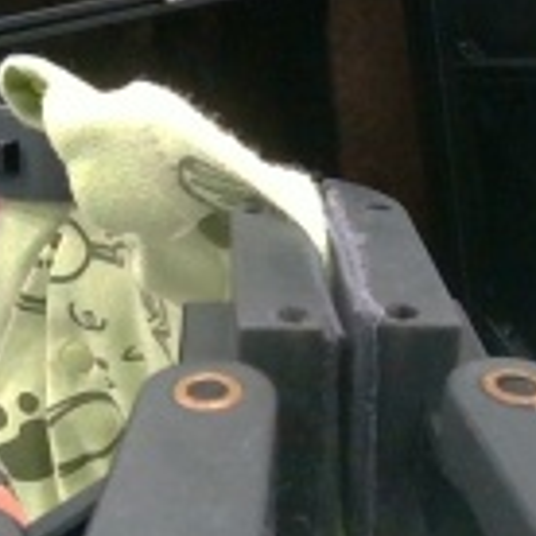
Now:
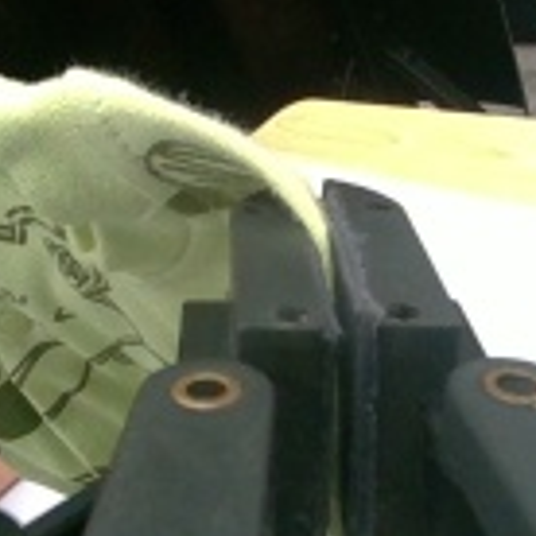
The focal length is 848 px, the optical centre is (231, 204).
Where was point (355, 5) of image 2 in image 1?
[470, 273]
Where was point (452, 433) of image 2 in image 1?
on the gripper
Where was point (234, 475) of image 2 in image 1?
on the gripper
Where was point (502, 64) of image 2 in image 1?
out of view
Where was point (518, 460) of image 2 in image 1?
on the gripper
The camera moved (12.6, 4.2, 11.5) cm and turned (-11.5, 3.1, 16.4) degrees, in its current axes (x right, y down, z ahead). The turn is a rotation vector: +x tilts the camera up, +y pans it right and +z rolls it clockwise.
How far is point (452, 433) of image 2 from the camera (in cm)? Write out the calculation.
In image 1: it moves with the camera, so can't triangulate
Depth by eye ≈ 6.9 cm
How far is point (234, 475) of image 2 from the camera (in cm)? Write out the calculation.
In image 1: it moves with the camera, so can't triangulate
Depth by eye ≈ 5.8 cm
